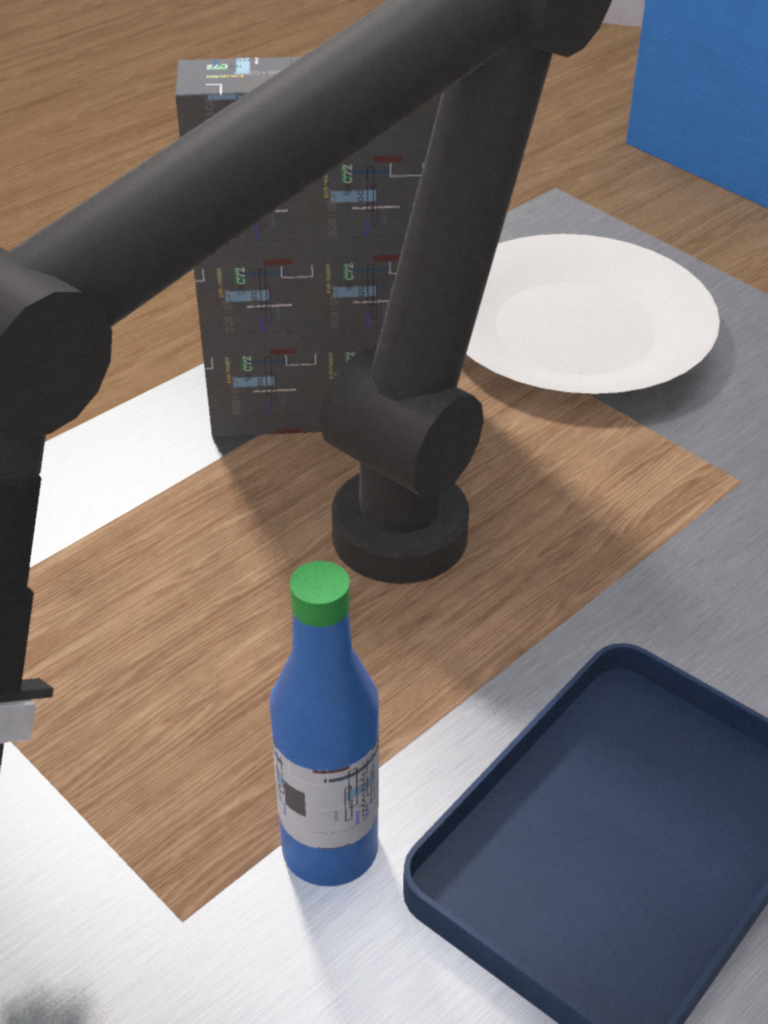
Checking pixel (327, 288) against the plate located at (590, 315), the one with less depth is pixel (327, 288).
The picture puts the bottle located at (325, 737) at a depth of 71.7cm.
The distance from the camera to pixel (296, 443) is 111.8cm.
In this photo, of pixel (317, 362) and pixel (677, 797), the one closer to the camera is pixel (677, 797).
